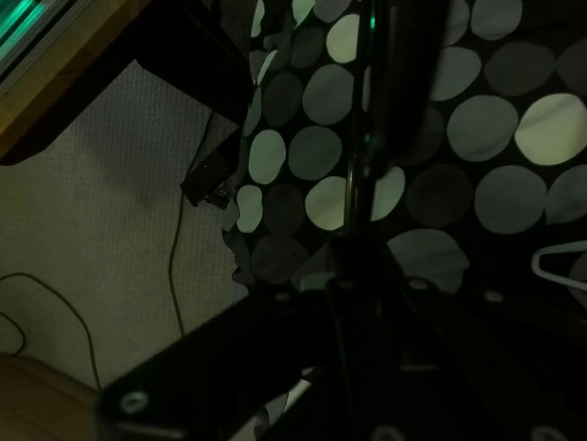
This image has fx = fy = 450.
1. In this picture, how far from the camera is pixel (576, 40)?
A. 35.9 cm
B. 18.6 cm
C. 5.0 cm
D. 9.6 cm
A
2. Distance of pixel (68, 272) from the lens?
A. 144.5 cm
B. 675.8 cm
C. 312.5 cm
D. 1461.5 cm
A
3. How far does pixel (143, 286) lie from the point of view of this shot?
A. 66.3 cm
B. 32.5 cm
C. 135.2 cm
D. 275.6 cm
C
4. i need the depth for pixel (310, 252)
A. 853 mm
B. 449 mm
B
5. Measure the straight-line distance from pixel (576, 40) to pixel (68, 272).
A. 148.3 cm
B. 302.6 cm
A
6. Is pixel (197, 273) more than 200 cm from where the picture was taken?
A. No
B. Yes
A
